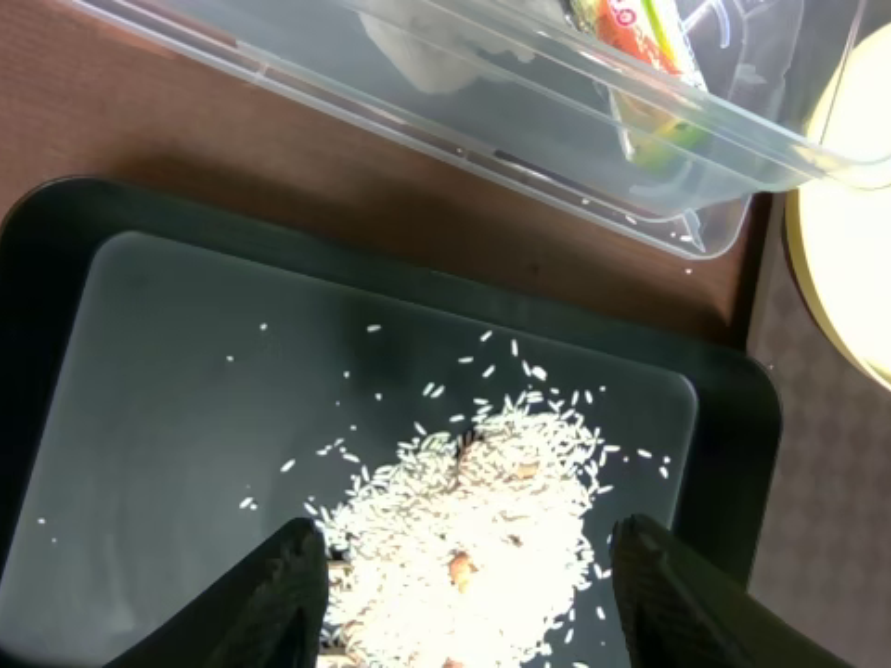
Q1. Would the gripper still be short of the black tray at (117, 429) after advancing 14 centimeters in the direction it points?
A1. nope

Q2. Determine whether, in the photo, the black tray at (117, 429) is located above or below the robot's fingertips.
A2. above

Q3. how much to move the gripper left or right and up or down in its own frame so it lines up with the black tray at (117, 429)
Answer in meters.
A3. left: 0.124, down: 0.054

